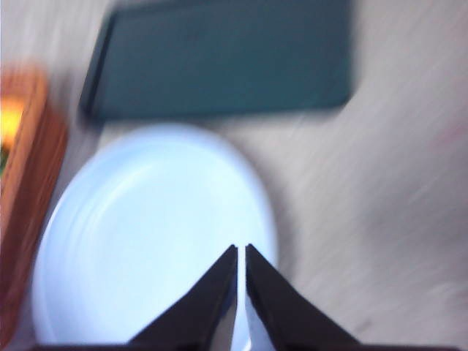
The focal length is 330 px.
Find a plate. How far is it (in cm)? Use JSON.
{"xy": [150, 212], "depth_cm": 28.1}
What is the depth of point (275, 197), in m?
0.245
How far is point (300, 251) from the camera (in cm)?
22.6
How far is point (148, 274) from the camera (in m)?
0.259
